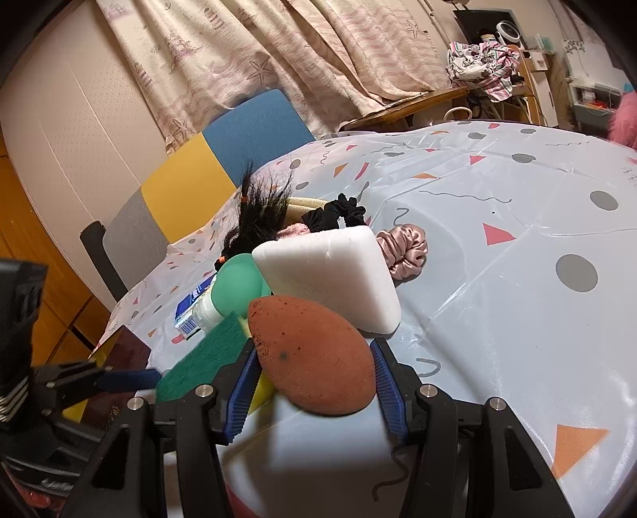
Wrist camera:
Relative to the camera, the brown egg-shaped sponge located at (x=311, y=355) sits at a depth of 9.7 centimetres.
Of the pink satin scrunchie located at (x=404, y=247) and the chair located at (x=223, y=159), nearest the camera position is the pink satin scrunchie.
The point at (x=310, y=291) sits 14.2 centimetres from the camera.
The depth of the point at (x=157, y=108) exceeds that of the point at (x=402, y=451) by 71.9 centimetres.
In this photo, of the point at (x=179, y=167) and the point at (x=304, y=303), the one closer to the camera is the point at (x=304, y=303).
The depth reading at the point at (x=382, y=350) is 10.2 centimetres.
